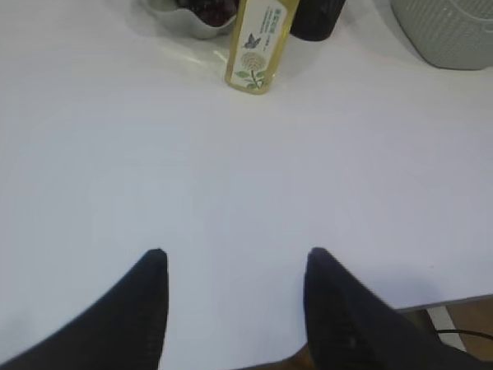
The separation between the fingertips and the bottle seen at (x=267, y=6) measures 352mm.
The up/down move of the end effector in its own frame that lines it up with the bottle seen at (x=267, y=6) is 79mm up.
